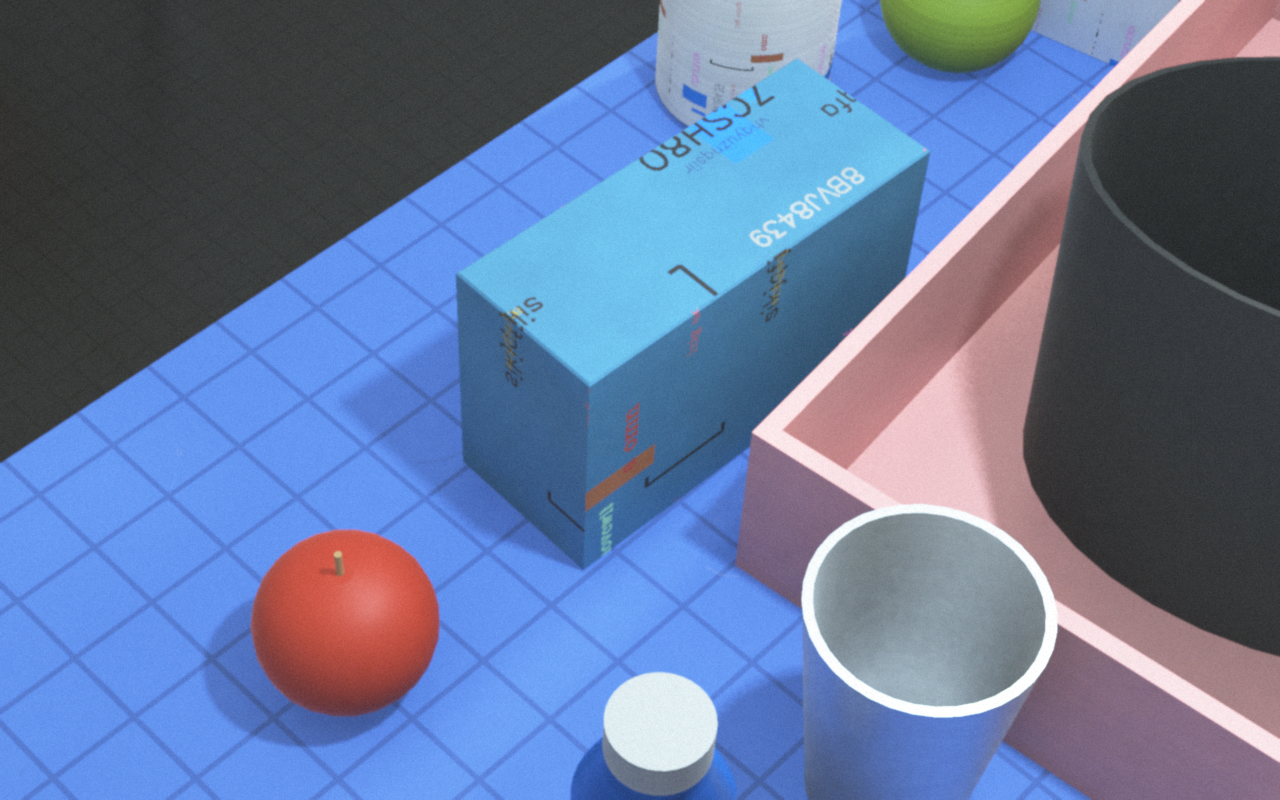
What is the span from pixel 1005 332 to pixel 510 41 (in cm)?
150.8

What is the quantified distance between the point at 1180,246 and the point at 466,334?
0.877ft

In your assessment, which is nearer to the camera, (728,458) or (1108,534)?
(1108,534)

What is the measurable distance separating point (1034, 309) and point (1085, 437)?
163mm

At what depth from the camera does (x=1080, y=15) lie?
0.925m

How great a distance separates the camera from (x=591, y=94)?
35.76 inches

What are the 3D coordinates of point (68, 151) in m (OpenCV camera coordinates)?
(-0.572, -0.249, 2.133)

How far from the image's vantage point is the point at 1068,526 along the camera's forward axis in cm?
69.8

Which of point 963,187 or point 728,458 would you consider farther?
point 963,187

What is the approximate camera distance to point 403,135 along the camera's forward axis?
216.7 centimetres

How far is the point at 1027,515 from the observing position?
770 mm

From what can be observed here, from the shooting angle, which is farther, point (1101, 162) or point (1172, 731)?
point (1101, 162)

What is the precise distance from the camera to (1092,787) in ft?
2.282

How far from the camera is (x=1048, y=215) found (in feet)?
2.703

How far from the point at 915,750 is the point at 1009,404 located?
0.220m

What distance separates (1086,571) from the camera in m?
0.755

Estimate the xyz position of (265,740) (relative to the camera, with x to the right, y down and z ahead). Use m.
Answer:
(-0.123, 0.112, 0.702)
